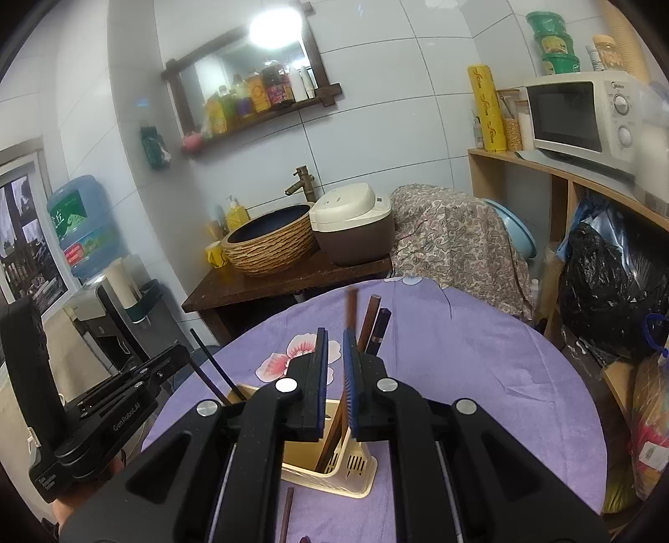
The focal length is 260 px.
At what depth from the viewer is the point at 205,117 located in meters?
0.872

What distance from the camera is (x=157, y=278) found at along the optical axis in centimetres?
89.5

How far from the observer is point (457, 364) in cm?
35.0

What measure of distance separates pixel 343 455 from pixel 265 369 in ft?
1.114

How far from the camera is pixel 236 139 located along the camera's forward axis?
99.9 cm

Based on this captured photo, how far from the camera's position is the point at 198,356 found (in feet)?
3.171

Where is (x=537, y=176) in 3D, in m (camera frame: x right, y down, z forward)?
(0.799, -0.366, 0.724)

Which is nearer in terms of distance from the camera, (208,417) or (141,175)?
(208,417)

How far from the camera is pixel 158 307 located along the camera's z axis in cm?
90.8

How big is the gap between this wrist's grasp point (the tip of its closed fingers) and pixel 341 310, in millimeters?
424

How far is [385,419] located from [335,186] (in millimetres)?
1110

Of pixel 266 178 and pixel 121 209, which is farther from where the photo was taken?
pixel 266 178

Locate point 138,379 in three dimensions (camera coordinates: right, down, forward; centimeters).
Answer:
(-13.2, 7.4, 12.3)

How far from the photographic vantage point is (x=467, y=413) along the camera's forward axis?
0.062m

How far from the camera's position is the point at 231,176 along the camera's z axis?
1.085 meters

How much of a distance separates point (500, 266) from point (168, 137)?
1.451m

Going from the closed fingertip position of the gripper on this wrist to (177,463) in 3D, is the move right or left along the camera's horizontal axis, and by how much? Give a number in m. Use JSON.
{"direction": "left", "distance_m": 0.046}

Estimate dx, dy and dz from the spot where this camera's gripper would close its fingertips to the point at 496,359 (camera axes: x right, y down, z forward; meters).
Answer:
(0.252, 0.104, 0.196)

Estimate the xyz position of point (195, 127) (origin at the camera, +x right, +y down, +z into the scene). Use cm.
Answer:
(-66.9, -68.6, 96.4)

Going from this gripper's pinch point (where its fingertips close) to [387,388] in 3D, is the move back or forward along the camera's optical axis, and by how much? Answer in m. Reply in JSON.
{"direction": "back", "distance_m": 0.052}

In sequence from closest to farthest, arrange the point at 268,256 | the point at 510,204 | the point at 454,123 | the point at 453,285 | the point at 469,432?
the point at 469,432 < the point at 453,285 < the point at 268,256 < the point at 454,123 < the point at 510,204

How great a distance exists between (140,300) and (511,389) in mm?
1058

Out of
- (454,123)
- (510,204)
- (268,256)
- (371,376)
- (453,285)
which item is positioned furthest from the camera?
(510,204)

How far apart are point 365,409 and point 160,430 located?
0.535m

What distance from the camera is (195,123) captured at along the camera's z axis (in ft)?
3.143

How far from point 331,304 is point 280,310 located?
626 mm

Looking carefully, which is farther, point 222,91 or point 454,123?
point 454,123
